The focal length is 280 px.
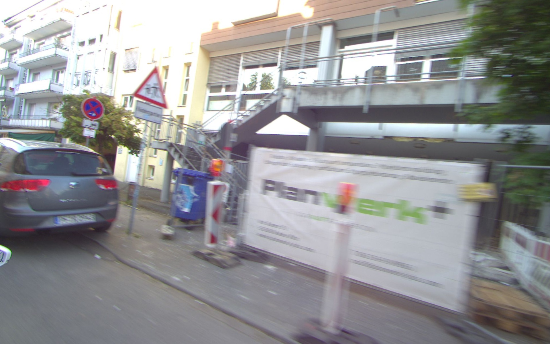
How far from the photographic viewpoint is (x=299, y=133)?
490 inches

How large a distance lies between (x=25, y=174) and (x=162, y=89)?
8.91 feet

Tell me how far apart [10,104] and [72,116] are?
27878 mm

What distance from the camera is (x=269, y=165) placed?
4.93 meters

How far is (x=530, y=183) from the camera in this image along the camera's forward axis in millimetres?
4801

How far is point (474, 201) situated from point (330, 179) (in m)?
1.80

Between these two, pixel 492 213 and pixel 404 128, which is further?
pixel 404 128

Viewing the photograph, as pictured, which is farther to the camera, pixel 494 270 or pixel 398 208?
pixel 494 270

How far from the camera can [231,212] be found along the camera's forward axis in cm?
860

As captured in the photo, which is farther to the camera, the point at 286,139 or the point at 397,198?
the point at 286,139

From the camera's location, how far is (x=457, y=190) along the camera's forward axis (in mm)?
3426

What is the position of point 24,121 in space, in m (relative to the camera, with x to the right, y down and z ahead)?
(-21.74, -4.87, 24.40)

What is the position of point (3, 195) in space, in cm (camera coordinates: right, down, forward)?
(-369, 20, 382)

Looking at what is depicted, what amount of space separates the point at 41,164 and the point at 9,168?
352mm

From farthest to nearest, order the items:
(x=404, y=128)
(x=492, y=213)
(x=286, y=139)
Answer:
(x=286, y=139) → (x=404, y=128) → (x=492, y=213)

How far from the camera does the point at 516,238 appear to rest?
697 centimetres

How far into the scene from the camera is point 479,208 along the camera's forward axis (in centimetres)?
345

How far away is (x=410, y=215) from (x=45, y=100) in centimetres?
3138

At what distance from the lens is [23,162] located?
152 inches

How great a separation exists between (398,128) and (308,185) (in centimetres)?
729

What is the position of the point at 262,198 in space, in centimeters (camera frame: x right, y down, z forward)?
(-25, 33, 502)

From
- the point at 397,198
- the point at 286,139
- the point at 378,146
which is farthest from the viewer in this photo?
the point at 286,139

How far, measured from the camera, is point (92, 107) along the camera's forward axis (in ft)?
26.7
